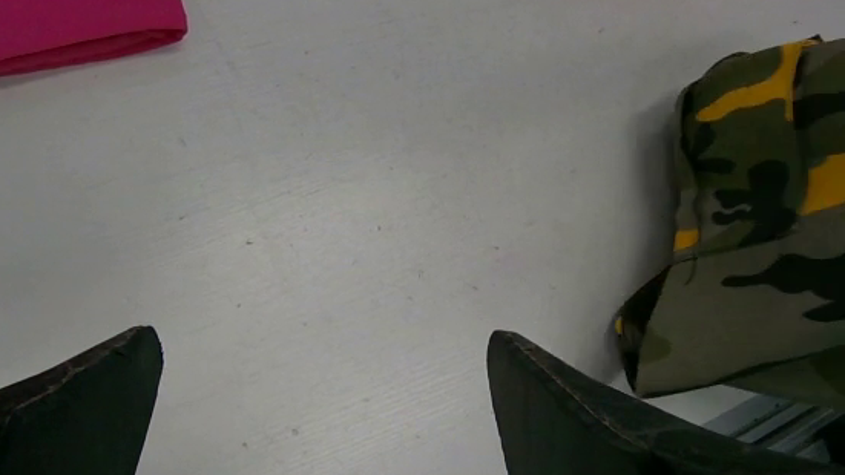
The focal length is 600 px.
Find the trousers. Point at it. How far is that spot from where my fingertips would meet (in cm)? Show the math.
Where the fingertips would meet: at (321, 344), depth ≈ 14.9 cm
Trousers: at (761, 224), depth ≈ 43.4 cm
Forward = object depth − fingertip depth = 43.4 − 14.9 = 28.5 cm
Right of the fingertips ≈ 31.0 cm
Down from the fingertips ≈ -5.5 cm
Straight-line distance = √(forward² + right² + down²) = √(28.5² + 31.0² + (-5.5)²) = 42.5 cm
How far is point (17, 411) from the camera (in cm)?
9.2
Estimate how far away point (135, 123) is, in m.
0.400
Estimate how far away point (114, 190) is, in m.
0.393
